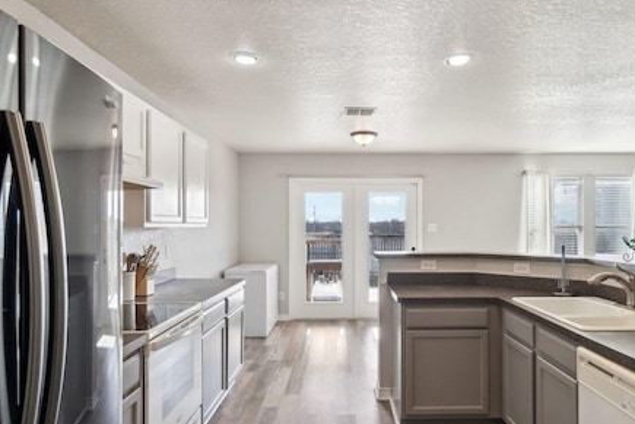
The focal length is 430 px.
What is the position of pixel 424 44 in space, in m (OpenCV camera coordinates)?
(0.62, -0.96, 2.51)

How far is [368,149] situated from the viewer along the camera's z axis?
6074 millimetres

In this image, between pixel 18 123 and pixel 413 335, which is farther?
pixel 413 335

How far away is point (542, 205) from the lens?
20.3ft

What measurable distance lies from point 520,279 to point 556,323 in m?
1.09

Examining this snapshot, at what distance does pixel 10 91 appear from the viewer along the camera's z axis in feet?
3.07

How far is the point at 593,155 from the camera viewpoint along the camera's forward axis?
6.22 meters

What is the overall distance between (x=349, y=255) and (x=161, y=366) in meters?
4.42

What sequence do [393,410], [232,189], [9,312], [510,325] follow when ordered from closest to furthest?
[9,312]
[510,325]
[393,410]
[232,189]

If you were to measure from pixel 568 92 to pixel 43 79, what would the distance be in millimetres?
3559

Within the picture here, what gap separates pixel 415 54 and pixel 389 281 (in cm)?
166

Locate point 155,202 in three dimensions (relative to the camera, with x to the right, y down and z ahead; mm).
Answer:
(-1006, -54, 2820)

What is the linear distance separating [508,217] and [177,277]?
473cm

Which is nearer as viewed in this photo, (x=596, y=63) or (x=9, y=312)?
(x=9, y=312)

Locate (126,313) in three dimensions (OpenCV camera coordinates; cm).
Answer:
(-96, 52, 227)

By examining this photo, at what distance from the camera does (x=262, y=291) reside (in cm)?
533

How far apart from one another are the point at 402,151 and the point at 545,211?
2316 millimetres

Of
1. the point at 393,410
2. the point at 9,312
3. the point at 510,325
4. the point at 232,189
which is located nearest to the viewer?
the point at 9,312

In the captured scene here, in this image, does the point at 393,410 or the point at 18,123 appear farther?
the point at 393,410

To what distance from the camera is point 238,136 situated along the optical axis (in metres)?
5.27

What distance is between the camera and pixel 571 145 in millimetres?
5616

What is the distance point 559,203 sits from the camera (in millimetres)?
6264

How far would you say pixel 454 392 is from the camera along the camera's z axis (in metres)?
2.71
